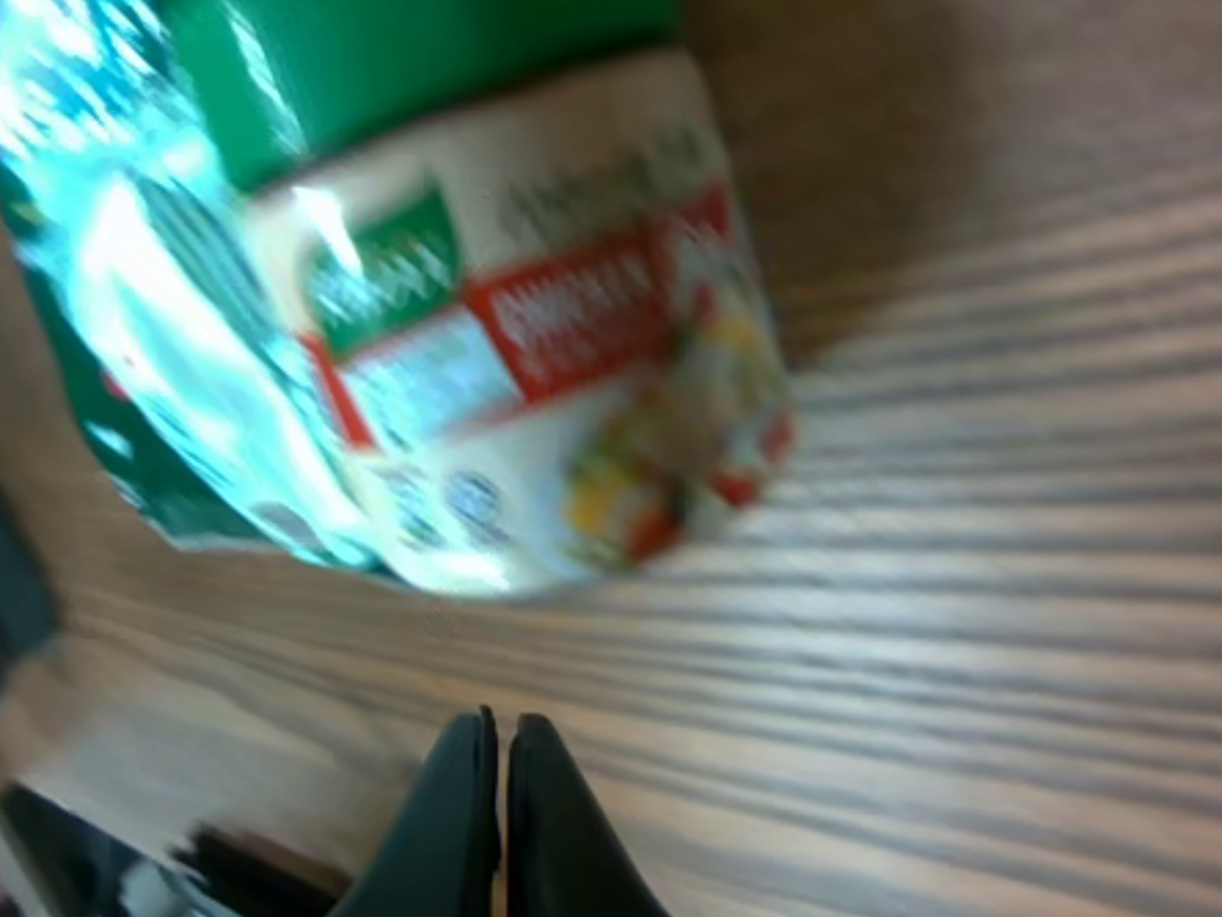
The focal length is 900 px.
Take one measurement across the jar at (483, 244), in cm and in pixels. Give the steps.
Real size ≈ 6.0 cm
Edges: (274, 318), (728, 159)
Size in pixels = √((728 − 274)² + (318 − 159)²) = 481 px
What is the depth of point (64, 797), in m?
0.67
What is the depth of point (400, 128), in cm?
9.5
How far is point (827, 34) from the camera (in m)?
0.12
